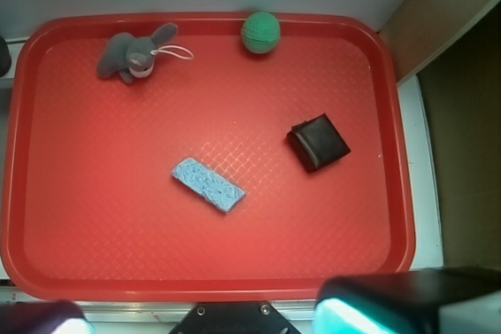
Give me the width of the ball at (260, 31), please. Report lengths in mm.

~41 mm

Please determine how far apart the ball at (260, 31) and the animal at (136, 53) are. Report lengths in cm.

~13.3 cm

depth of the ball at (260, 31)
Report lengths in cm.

~30.5 cm

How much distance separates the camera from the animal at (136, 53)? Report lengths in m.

~0.284 m

